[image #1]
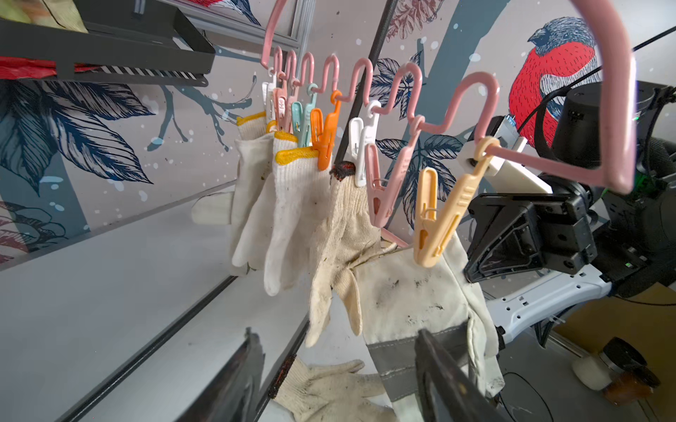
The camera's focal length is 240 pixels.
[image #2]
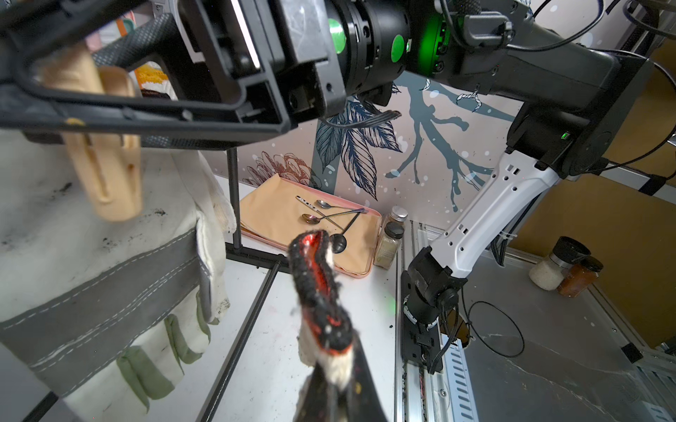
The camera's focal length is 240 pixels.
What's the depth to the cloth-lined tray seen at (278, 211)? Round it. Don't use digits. sixty-six centimetres
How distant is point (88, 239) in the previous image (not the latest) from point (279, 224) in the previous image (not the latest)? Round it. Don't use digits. fifty centimetres
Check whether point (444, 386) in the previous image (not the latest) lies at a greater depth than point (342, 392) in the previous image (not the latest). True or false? false
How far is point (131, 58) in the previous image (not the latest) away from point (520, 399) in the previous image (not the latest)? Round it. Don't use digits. ninety-one centimetres
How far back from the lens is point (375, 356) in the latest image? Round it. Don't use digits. forty-one centimetres
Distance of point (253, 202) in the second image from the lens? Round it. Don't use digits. sixty-five centimetres
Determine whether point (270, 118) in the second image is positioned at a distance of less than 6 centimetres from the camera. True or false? false
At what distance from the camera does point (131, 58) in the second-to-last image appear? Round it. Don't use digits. thirty-two centimetres
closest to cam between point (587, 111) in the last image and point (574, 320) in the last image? point (587, 111) in the last image
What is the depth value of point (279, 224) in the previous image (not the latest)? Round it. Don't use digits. twenty-five centimetres
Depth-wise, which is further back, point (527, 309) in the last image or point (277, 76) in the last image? point (527, 309) in the last image
